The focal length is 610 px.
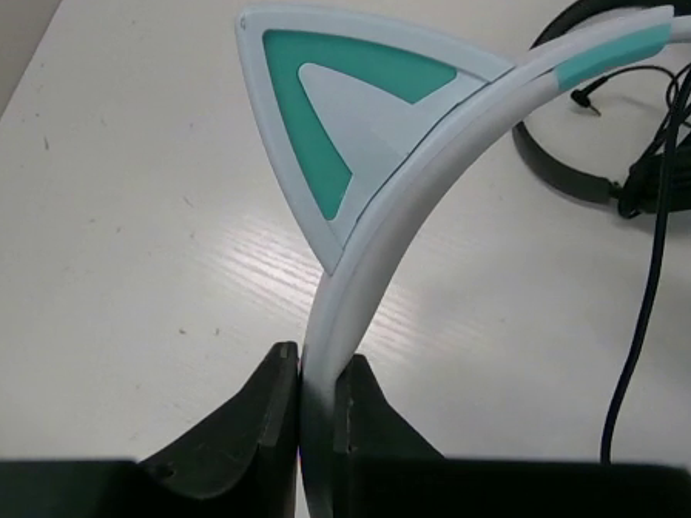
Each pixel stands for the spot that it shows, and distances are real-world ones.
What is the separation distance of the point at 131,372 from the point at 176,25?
261mm

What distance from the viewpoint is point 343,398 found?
11.1cm

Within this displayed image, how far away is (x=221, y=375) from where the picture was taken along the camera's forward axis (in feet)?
1.35

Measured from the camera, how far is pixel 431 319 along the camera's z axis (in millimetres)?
396

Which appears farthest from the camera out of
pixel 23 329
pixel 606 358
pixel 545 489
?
pixel 23 329

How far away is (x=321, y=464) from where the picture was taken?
0.13 m

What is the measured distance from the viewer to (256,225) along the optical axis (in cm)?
42.7

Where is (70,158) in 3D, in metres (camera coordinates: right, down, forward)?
(-0.208, -0.076, 0.459)

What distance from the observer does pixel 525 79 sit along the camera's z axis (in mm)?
120

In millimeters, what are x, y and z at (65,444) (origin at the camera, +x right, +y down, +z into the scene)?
(-198, 131, 419)

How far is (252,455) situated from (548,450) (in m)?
0.33

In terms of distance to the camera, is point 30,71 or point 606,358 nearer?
point 606,358

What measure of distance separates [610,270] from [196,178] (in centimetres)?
28.9

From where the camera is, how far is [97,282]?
437mm

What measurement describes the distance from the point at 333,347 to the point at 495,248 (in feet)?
0.95

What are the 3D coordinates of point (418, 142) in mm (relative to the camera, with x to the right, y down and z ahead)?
(15, -23, 122)

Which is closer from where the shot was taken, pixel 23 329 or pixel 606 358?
pixel 606 358

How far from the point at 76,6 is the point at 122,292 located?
0.765ft

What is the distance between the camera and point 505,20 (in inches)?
16.82

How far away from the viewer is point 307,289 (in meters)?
0.41

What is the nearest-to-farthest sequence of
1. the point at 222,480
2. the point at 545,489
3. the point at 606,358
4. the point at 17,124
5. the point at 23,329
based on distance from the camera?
the point at 545,489
the point at 222,480
the point at 606,358
the point at 23,329
the point at 17,124

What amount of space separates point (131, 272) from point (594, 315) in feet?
1.04

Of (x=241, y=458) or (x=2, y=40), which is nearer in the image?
(x=241, y=458)
